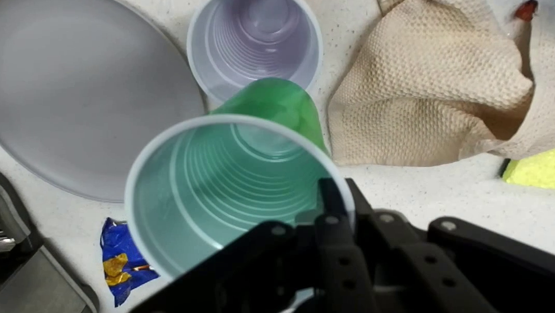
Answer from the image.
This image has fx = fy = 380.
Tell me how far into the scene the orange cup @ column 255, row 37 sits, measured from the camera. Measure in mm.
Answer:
Around 353 millimeters
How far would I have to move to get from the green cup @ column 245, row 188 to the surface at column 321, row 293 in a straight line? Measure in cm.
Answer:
Around 13.7 centimeters
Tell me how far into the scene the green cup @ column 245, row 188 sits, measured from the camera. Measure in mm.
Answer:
Around 222 millimeters
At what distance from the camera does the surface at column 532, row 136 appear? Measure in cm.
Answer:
Around 32.3 centimeters
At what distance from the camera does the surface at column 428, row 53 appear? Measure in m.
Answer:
Around 0.336 meters
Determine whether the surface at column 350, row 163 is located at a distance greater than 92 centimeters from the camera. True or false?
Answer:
False
